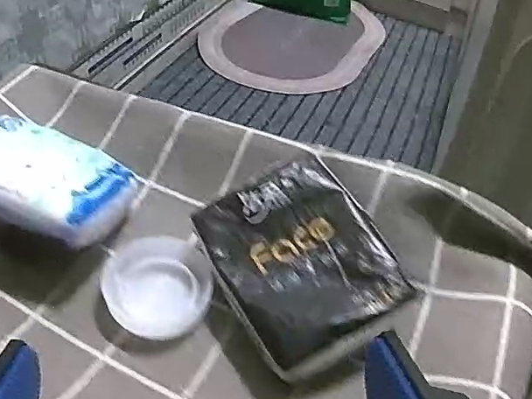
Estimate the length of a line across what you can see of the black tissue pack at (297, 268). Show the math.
True size ≈ 5.8 cm
Opposite edges: (234, 312), (370, 219)
Size in the image = √((370 - 234)² + (312 - 219)²) = 165 px
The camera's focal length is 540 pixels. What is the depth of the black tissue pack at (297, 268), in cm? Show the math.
Depth = focal length × true size / size in the image = 540 × 5.8 / 165 = 19.0 cm
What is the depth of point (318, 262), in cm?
18.1
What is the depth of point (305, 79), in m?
1.109
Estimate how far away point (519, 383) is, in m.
0.156
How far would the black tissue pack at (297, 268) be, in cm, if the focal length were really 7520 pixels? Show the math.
Depth = focal length × true size / size in the image = 7520 × 5.8 / 165 = 264.3 cm
